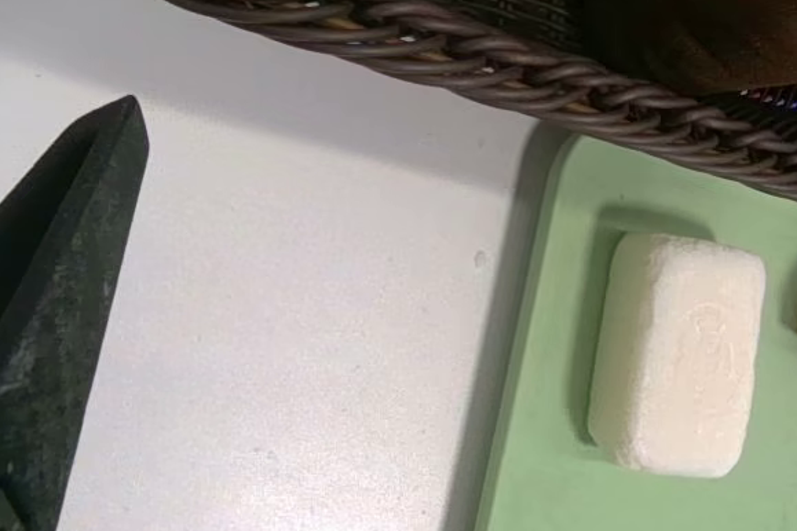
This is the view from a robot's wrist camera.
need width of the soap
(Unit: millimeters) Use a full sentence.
In reality, the soap is 61mm wide.
